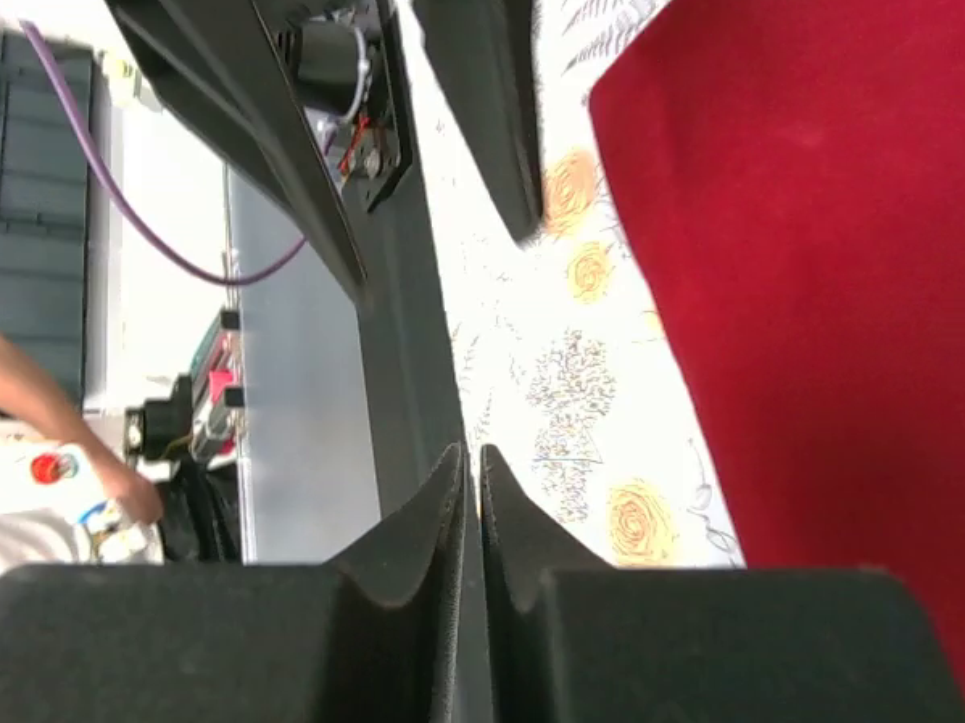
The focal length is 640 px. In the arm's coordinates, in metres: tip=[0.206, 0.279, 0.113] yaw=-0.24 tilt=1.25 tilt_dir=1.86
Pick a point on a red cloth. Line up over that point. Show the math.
Red cloth: at (793, 131)
Where the gripper would land: (691, 451)
Offset right in the image: about 0.038 m
Offset up in the image: about 0.084 m
Image right, in the arm's axes = (cos(yaw), sin(yaw)) = (cos(-0.24), sin(-0.24)) = (0.971, -0.238)
Image up, in the arm's axes = (-sin(yaw), cos(yaw)) = (0.238, 0.971)
Move = offset right * image right + offset up * image up = 0.038 * (0.971, -0.238) + 0.084 * (0.238, 0.971) = (0.057, 0.073) m
Goal = tip + move = (0.206, 0.279) + (0.057, 0.073) = (0.263, 0.352) m
Distance to move = sqrt(0.057^2 + 0.073^2) = 0.093 m
Lined up before moving (within 0.02 m)? 0.093 >= 0.02, so no
